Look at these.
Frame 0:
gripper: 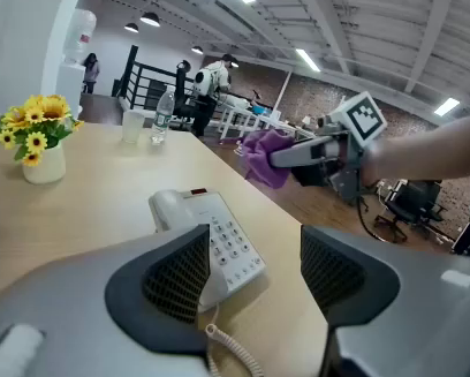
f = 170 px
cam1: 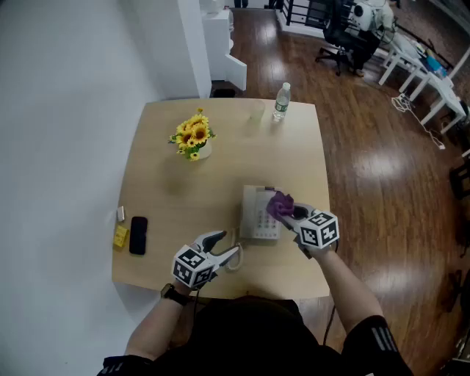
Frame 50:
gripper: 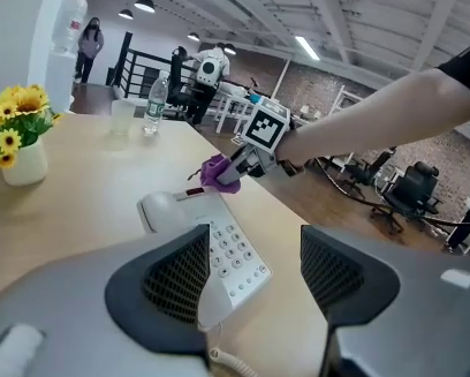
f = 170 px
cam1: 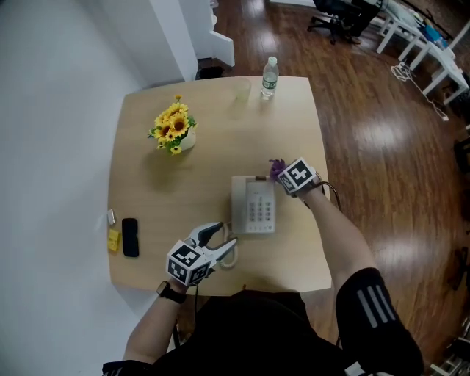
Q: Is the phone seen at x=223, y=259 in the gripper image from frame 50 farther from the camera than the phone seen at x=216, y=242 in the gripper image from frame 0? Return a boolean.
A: false
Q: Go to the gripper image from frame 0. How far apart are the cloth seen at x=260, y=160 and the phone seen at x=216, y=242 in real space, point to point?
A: roughly 17.4 centimetres
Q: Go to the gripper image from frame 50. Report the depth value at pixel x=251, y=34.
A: roughly 404.3 centimetres
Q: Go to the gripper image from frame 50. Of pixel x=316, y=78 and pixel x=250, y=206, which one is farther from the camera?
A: pixel x=316, y=78
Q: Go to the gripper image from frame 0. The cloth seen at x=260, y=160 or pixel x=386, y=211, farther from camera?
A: pixel x=386, y=211
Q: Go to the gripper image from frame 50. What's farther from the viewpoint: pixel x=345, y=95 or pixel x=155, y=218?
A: pixel x=345, y=95
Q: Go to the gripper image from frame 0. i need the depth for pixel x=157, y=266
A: roughly 6.0 centimetres
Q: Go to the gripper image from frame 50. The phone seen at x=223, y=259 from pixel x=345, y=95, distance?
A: roughly 514.0 centimetres
